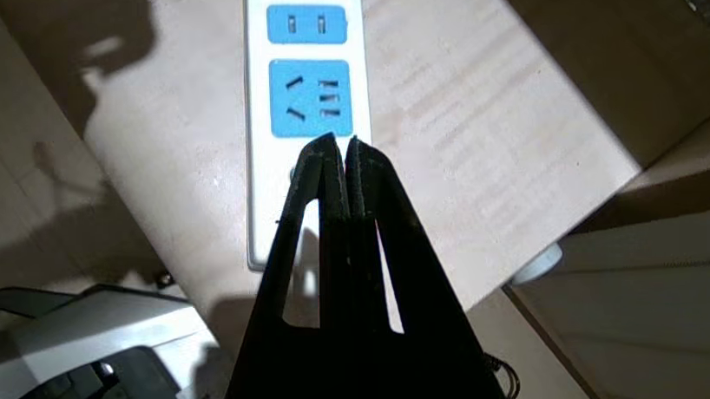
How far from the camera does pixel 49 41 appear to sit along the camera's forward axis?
25.9 cm

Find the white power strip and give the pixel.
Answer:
(306, 81)

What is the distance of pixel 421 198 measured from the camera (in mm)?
282

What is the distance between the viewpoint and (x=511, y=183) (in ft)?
0.95

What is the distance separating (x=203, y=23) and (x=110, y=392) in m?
0.61

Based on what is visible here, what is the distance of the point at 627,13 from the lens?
0.32 m

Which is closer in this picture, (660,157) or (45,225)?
(660,157)

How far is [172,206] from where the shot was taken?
25.2cm

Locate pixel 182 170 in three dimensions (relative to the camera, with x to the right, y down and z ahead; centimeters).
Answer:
(-8.0, -1.3, 25.1)

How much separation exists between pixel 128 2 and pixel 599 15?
0.25 m

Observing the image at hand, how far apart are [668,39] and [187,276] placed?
284 mm

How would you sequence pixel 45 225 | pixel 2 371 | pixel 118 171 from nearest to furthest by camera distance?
pixel 118 171 < pixel 2 371 < pixel 45 225

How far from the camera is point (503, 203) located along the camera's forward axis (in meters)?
0.29

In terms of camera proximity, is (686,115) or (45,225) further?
(45,225)

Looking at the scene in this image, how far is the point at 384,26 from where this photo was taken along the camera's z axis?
295mm

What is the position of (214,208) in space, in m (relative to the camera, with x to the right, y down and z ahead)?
(-0.064, 0.004, 0.249)

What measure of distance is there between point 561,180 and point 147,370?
592mm

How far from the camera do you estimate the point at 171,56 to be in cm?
26.5
